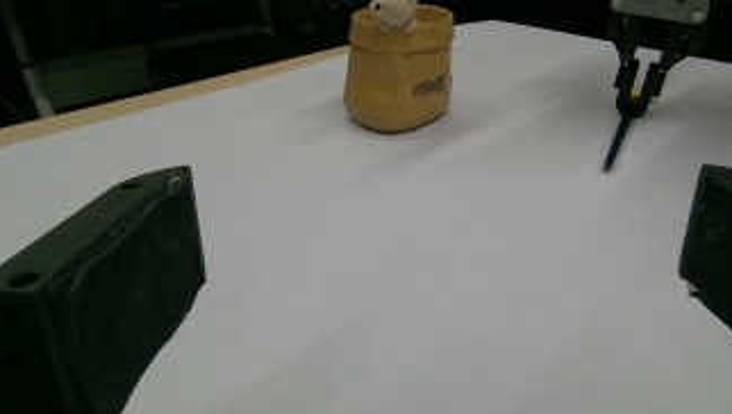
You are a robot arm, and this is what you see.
i need the depth for the pencil at (x=617, y=142)
Answer in millimetres. Number only.
Answer:
336
distance from camera to the small pale figurine at (x=394, y=3) (millimetres)? Number only.
Answer:
308
The cup at (x=401, y=69) or the point at (x=244, y=369): which one is farther away from the camera?
Answer:
cup at (x=401, y=69)
Please tell me the depth of the point at (x=617, y=42) as seen from the camera. Answer in millimetres. Number only.
Answer:
353
Estimate depth: the point at (x=112, y=73). Answer in millimetres. Number only.
Answer:
1570
quick check: the point at (x=21, y=39) or the point at (x=585, y=296) closer to cam?
Answer:
point at (x=585, y=296)
